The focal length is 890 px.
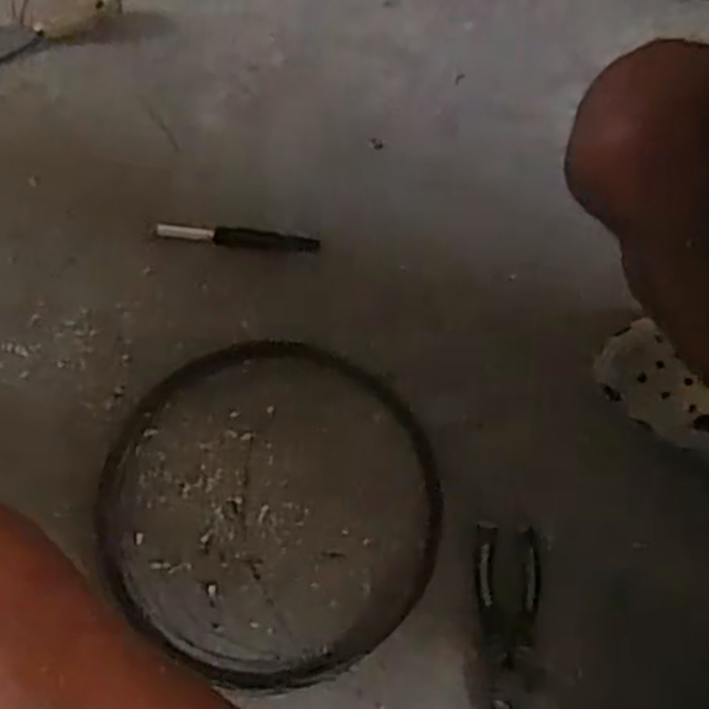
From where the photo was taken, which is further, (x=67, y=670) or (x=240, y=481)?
(x=240, y=481)

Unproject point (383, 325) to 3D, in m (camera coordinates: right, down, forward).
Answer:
(0.027, -0.026, 0.807)

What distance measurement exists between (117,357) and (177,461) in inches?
4.38

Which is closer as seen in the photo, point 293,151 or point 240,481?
point 240,481

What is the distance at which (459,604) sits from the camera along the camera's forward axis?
73.2 cm

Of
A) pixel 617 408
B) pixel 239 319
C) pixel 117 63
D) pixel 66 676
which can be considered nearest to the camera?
pixel 66 676

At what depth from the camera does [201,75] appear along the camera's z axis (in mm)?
894

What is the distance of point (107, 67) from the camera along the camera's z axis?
909mm

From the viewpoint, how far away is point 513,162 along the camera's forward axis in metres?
0.832

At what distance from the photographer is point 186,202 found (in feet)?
2.773

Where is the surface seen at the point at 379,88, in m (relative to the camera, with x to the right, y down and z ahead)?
(0.025, -0.260, 0.876)

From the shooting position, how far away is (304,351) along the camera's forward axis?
2.654ft

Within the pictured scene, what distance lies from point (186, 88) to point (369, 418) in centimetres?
38.0

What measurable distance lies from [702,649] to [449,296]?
36.4 cm

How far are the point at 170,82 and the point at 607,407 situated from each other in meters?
0.528

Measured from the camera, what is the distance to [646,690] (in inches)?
26.81

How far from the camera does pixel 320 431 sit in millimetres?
787

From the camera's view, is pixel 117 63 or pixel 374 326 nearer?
pixel 374 326

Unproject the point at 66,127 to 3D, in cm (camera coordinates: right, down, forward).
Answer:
(-27.6, -21.8, 88.4)

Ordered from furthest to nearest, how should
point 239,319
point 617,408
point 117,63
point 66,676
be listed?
point 117,63
point 239,319
point 617,408
point 66,676

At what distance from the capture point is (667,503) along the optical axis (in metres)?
0.701

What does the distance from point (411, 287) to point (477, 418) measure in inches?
5.37

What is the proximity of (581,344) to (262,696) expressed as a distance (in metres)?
0.399
